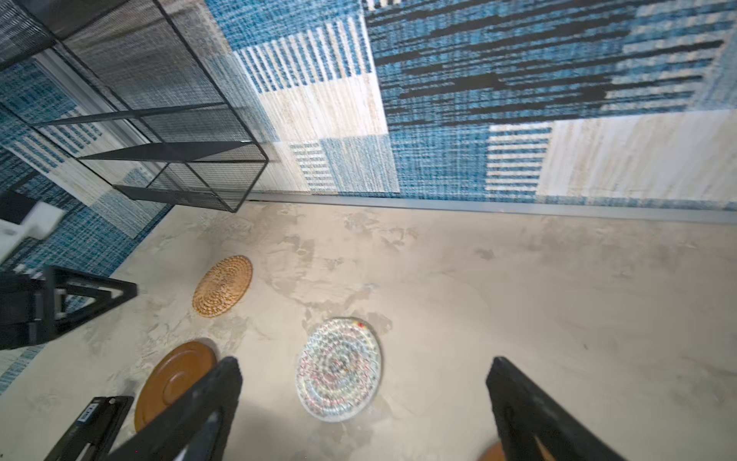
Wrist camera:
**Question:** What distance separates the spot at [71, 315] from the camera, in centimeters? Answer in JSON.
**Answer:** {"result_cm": 25.5}

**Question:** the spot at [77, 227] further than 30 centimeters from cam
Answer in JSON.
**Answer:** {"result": true}

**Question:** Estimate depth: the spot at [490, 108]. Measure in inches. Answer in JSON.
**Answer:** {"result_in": 12.8}

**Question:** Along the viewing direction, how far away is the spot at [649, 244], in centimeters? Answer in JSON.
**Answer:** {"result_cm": 29.5}

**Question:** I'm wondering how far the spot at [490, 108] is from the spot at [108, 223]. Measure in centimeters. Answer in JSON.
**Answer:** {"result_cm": 82.3}

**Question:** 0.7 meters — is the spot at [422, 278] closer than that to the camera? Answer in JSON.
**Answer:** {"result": true}

